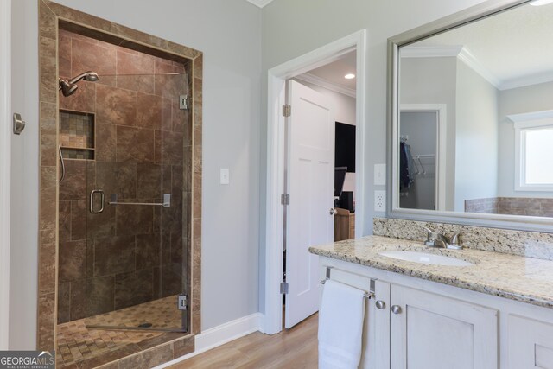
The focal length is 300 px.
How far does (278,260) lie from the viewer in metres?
2.42

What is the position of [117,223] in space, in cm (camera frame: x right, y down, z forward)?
(-143, 35, 271)

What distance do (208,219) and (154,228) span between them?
858 mm

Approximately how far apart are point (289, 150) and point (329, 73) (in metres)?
1.41

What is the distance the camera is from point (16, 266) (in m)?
1.37

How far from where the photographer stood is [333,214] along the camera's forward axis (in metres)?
3.04

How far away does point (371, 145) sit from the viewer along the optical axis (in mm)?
1754

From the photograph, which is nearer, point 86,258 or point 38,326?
point 38,326

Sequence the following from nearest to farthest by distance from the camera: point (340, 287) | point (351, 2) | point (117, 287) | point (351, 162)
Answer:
point (340, 287), point (351, 2), point (117, 287), point (351, 162)

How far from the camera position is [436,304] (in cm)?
101

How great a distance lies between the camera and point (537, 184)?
4.07 feet

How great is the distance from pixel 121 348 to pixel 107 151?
1551mm

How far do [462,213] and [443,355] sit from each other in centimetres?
69

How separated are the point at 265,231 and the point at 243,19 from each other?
1719 millimetres

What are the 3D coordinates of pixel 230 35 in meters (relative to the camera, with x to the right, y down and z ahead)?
(-0.36, -1.15, 2.32)

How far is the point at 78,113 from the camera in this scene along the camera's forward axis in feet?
8.54

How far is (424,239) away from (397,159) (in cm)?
45

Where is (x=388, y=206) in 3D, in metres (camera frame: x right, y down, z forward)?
(0.62, 0.12, 1.67)

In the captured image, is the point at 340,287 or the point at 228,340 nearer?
the point at 340,287

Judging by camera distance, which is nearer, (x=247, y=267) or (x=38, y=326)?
(x=38, y=326)

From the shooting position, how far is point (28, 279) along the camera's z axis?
148 cm

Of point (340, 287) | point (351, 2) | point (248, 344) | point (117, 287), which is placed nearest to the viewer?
point (340, 287)

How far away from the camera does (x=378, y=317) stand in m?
1.17
